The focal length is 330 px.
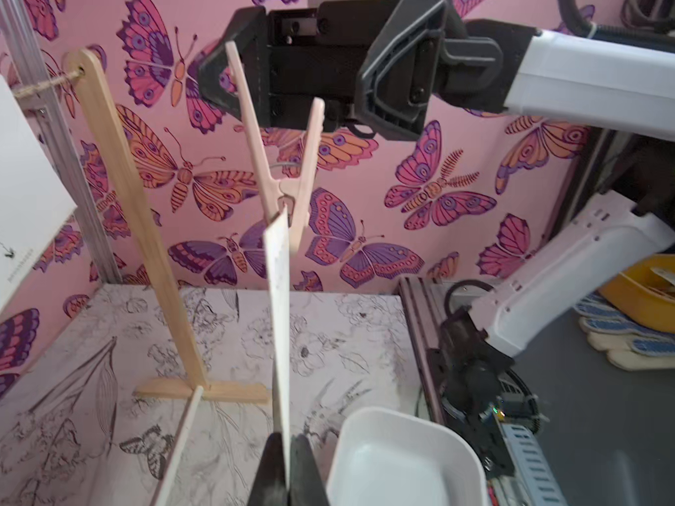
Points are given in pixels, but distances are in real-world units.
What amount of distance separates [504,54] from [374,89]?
7.16 inches

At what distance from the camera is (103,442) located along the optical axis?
0.442 meters

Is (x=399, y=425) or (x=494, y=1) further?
(x=494, y=1)

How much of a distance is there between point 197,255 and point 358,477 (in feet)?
1.827

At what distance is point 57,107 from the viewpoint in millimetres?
569

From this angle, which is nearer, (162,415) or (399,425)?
(399,425)

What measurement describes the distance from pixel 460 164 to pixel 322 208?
271 mm

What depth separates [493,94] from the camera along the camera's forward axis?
0.990 feet

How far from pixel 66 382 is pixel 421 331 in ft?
2.119

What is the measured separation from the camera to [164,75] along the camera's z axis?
56.8 centimetres

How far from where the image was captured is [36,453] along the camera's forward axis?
0.417 metres

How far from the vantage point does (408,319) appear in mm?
685

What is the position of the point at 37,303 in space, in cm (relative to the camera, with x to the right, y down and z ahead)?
(-59.0, 9.3, 57.5)

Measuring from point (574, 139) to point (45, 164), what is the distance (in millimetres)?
757

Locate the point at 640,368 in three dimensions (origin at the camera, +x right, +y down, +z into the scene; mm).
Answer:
(483, 178, 613)

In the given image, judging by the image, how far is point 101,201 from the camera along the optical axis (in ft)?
2.231

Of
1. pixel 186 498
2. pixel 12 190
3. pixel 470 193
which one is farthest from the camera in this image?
pixel 470 193

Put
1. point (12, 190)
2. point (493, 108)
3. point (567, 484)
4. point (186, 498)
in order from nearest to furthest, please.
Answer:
point (12, 190), point (493, 108), point (186, 498), point (567, 484)

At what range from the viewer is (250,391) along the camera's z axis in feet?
1.704

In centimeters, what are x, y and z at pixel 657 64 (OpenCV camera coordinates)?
(24.5, -13.7, 30.4)

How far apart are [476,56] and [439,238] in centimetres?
49.4

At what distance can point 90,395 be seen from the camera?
50.0 centimetres

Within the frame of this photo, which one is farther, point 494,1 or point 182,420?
point 494,1
